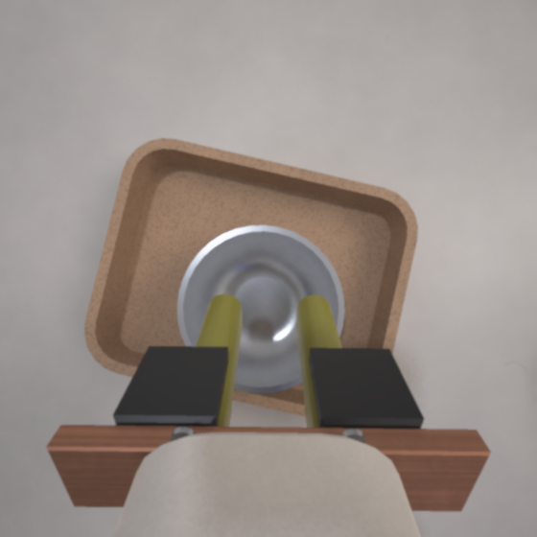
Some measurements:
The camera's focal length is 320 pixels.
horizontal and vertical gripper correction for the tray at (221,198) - 2.9 centimetres left, then 2.6 centimetres up
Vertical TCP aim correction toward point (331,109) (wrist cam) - Up
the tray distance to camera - 19.0 centimetres
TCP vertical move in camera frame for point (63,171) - Up
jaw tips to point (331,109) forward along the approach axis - 11.5 centimetres
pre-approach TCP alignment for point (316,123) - 2.9 centimetres right, then 6.6 centimetres up
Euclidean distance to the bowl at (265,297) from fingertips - 5.9 centimetres
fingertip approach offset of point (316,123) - 11.0 centimetres
